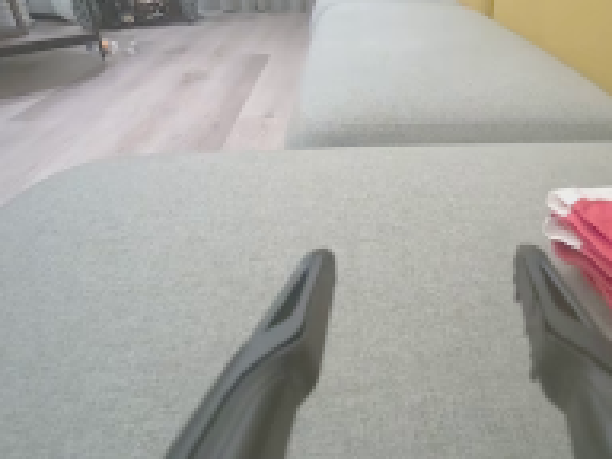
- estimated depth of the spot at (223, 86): 1976 millimeters
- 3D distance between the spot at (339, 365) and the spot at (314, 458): 49 millimeters
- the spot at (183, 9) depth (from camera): 3163 millimeters
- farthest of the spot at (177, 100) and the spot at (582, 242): the spot at (177, 100)
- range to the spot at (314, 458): 214 millimeters
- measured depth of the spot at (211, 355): 267 millimeters
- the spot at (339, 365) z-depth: 250 millimeters
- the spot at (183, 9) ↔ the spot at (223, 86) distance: 1507 millimeters
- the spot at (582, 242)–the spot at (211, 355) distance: 214 millimeters
